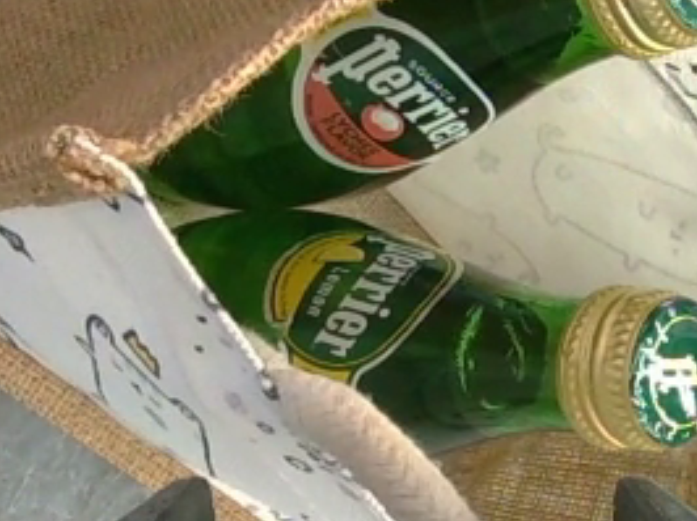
[INFO] d_depth(the spot at pixel (693, 231), the spot at pixel (454, 11)): 9.7 centimetres
[INFO] d_depth(the spot at pixel (520, 213), the spot at pixel (224, 386)): 16.5 centimetres
[INFO] d_depth(the spot at pixel (653, 132), the spot at pixel (189, 297)): 12.3 centimetres
[INFO] camera-to-spot at pixel (216, 420) distance: 18.0 centimetres
[INFO] measured distance the spot at pixel (653, 132) to the spot at pixel (693, 231): 3.6 centimetres
